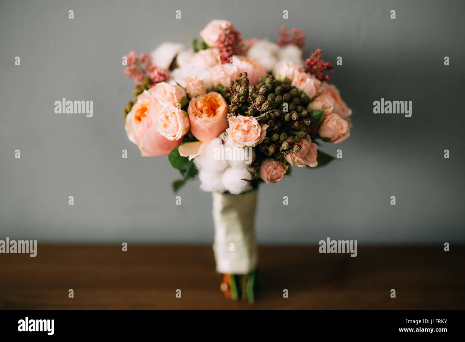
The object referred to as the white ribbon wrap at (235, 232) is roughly 0.102 m long.
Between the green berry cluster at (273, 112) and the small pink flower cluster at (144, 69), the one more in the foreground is the green berry cluster.
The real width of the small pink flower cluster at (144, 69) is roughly 0.039 m.
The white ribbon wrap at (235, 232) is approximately 0.051 m in width.
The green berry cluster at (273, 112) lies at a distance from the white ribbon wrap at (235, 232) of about 0.179 m.
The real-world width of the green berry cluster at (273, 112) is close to 0.095 m.
